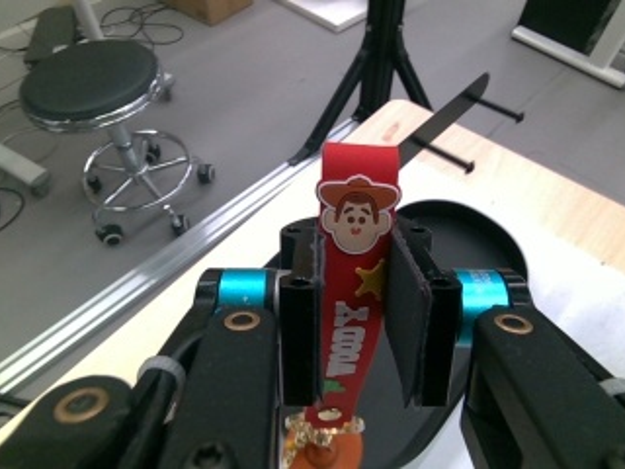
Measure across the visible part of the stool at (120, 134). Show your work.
Actual size ≈ 52.5 cm
Edge pixels: (69, 49), (178, 232)
Size in pixels = √((178 - 69)² + (232 - 49)²) = 213 px
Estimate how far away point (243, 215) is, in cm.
129.9
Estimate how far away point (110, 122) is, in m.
0.909
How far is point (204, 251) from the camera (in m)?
1.229
